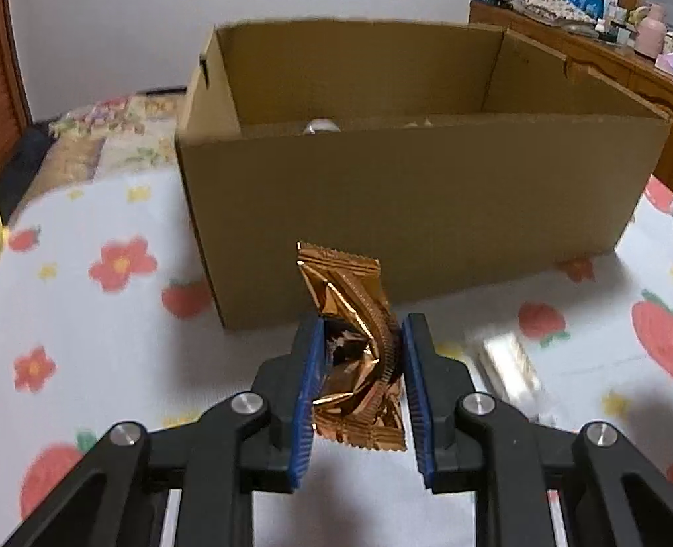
### Is distance camera to the point at (374,453) smaller than 86 mm? Reply YES or NO.
NO.

### Q: distance between the point at (419,16) and the point at (374,453)?
2255 mm.

### which is nearer, the point at (447,54) or the point at (419,16)
The point at (447,54).

### Guess how far the point at (296,97) is from the lens.
358 mm.

